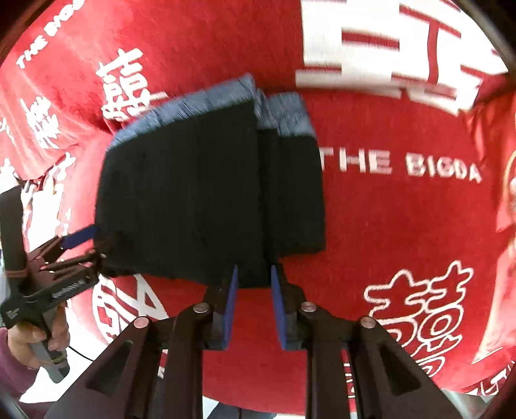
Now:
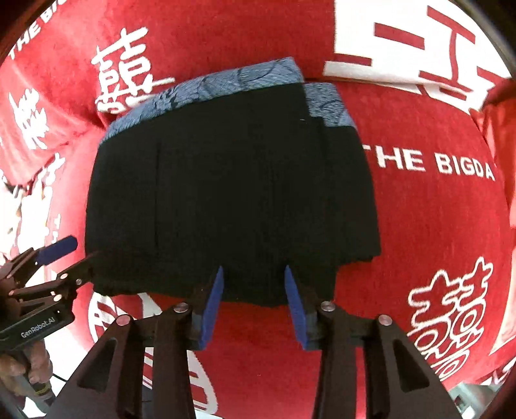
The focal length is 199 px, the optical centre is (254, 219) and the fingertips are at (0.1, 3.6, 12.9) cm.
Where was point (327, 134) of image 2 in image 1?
[280, 143]
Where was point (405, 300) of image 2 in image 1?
[359, 295]
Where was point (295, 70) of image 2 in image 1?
[252, 89]
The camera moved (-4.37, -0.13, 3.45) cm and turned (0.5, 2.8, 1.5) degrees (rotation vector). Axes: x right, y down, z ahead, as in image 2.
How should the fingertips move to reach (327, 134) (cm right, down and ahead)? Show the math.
Same point in image 1: (280, 143)
Lens distortion: too large to triangulate
Depth ≈ 14.0 cm
Right of the camera ≈ 5.8 cm
Down from the camera ≈ -6.7 cm
From the fingertips = (right, down, depth) − fingertips = (5.8, -6.7, 14.0) − (0.1, 3.6, 12.9) = (5.7, -10.3, 1.1) cm
Would the fingertips close on that exact spot? no
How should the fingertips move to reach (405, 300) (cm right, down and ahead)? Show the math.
Same point in image 1: (359, 295)
Lens distortion: too large to triangulate
Depth ≈ 13.6 cm
Right of the camera ≈ 14.3 cm
Down from the camera ≈ 7.7 cm
From the fingertips = (right, down, depth) − fingertips = (14.3, 7.7, 13.6) − (0.1, 3.6, 12.9) = (14.2, 4.1, 0.7) cm
Would the fingertips close on that exact spot? no
